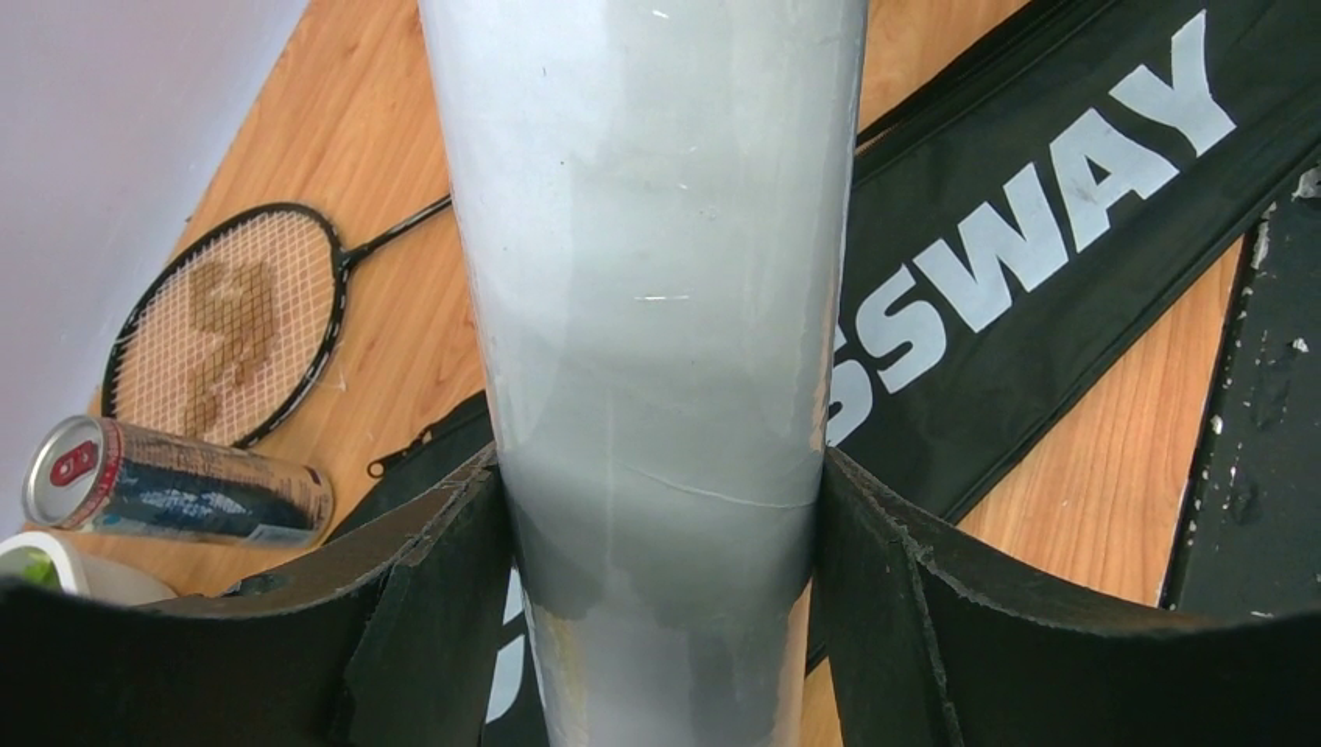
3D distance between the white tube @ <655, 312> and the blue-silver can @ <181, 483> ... 344 mm
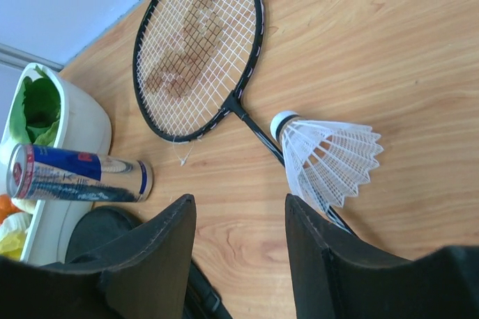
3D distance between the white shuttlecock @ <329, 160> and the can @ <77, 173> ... 237 mm
